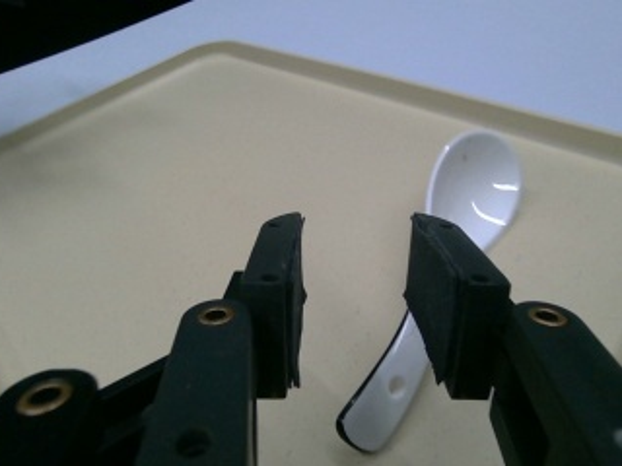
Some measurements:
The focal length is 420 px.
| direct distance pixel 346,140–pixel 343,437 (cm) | 16.8 |
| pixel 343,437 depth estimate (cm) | 13.1 |
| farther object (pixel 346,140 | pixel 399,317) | pixel 346,140 |
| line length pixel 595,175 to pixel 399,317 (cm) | 12.1 |
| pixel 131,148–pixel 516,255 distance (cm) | 24.5 |
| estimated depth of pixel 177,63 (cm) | 37.0 |
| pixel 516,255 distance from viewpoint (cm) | 17.0 |
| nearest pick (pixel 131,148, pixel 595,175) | pixel 595,175 |
